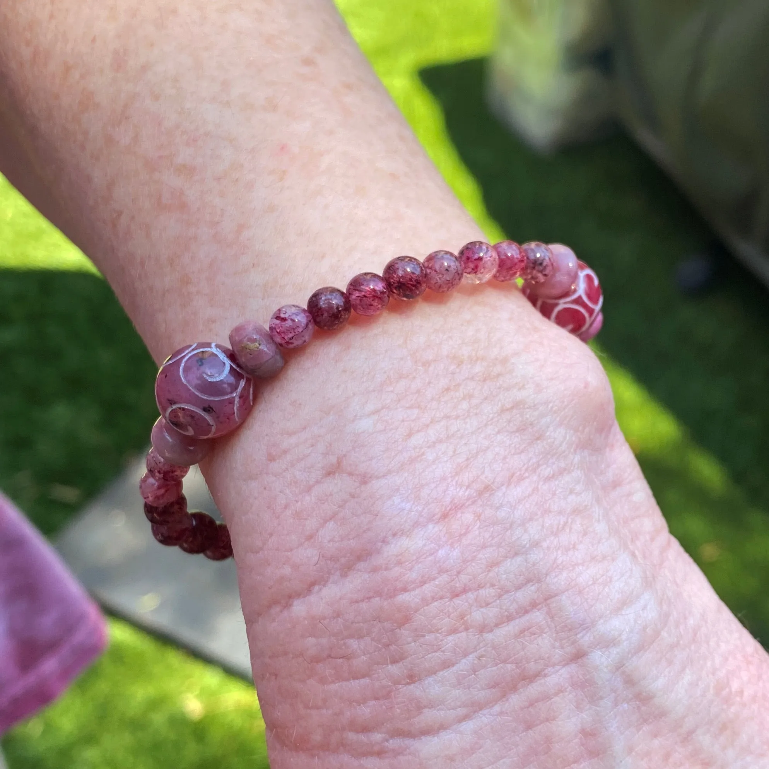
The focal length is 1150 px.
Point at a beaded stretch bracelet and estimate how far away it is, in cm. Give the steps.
Location: (255, 352)
Edges: (147, 456), (558, 245)
Span in the image = √((558 − 147)² + (456 − 245)²) = 462 px
Physical span ≈ 6.7 cm
Depth = focal length × physical span / span in the image = 1150 × 6.7 / 462 = 16.7 cm
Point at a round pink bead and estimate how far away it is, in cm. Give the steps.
Location: (204, 390)
Edges: (160, 368), (248, 415)
Span in the image = √((248 − 160)² + (415 − 368)²) = 100 px
Physical span ≈ 1.4 cm
Depth = focal length × physical span / span in the image = 1150 × 1.4 / 100 = 16.1 cm
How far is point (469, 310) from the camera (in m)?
0.172
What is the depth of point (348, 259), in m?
0.171
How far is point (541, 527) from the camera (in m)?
0.163
